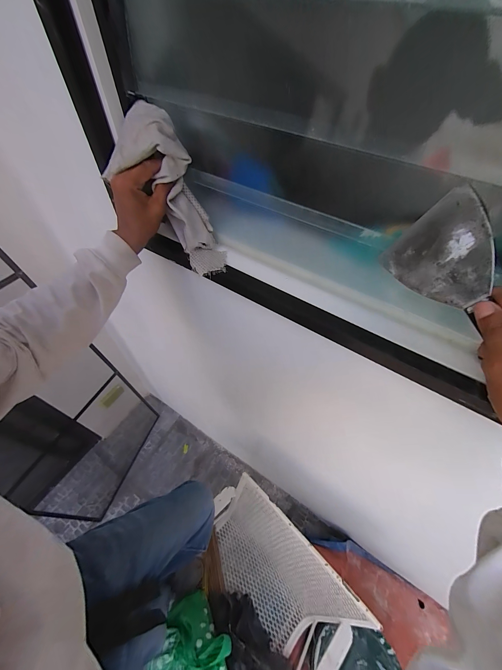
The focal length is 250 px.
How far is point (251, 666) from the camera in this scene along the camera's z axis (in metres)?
0.842

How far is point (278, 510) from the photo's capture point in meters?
0.844

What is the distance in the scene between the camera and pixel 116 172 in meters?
0.357

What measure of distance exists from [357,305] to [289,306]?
97mm

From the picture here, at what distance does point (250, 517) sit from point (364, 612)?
445 mm

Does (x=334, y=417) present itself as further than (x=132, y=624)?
Yes

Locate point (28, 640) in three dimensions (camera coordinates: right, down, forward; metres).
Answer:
(-0.152, 0.208, 0.174)

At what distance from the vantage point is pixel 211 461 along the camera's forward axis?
5.101 feet

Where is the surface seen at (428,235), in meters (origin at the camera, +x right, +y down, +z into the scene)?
(0.178, -0.100, 0.256)

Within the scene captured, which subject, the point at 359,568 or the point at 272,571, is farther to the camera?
the point at 359,568

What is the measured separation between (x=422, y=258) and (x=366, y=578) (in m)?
1.619

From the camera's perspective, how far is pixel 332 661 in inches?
30.49

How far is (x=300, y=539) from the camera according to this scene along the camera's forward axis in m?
0.811

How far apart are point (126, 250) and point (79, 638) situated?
1.581ft

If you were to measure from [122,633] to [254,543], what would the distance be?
74.5 cm

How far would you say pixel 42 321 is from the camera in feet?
1.167

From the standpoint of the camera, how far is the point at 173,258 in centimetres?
45.2

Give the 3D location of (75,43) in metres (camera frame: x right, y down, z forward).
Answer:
(-0.233, -0.387, 0.338)

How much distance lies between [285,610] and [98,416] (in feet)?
4.059

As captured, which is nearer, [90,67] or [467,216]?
[467,216]

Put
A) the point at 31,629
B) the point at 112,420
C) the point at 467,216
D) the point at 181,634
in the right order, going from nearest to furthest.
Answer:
the point at 31,629 → the point at 467,216 → the point at 181,634 → the point at 112,420

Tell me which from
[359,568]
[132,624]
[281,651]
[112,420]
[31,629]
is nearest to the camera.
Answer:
[31,629]

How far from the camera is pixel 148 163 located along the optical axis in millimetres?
353
